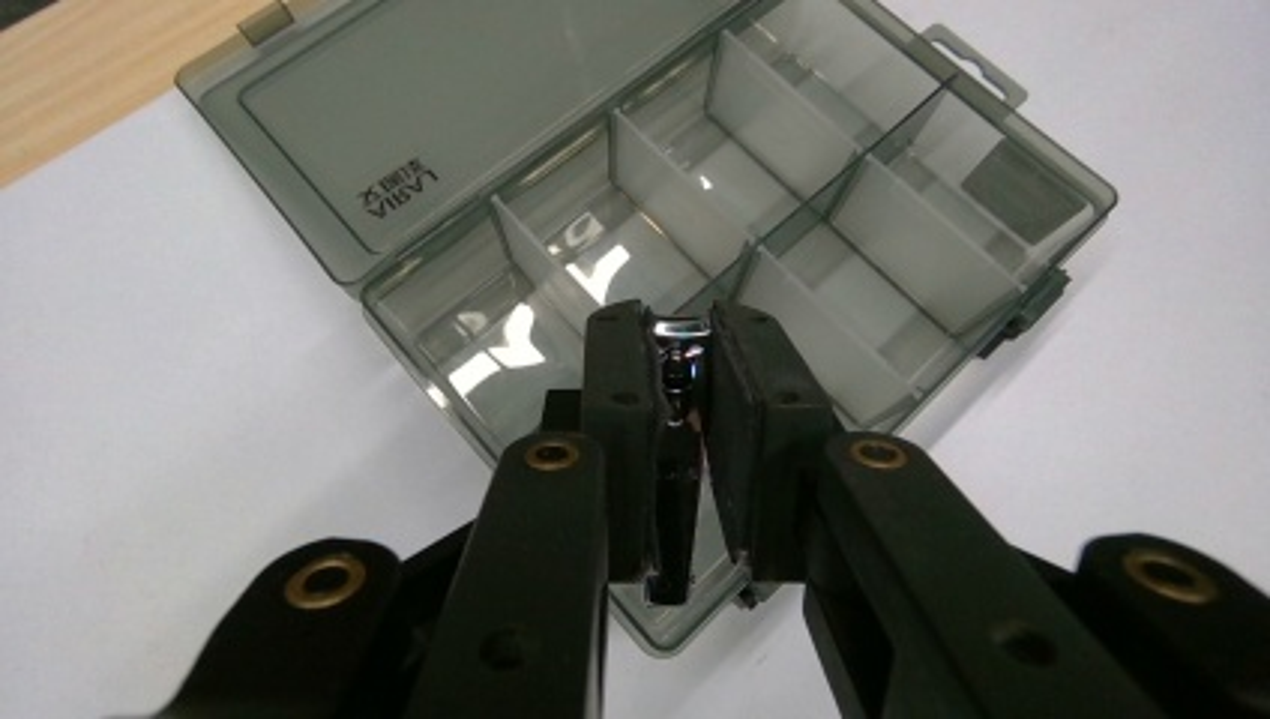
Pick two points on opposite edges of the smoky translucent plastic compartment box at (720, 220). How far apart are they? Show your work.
Physical size ~ 25.1 cm
Endpoints: (315, 248), (1113, 194)
Size in the image = sqrt((1113 - 315)**2 + (248 - 194)**2) = 800 px
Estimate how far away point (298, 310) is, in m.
0.222
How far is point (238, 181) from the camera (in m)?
0.236
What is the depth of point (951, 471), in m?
0.212
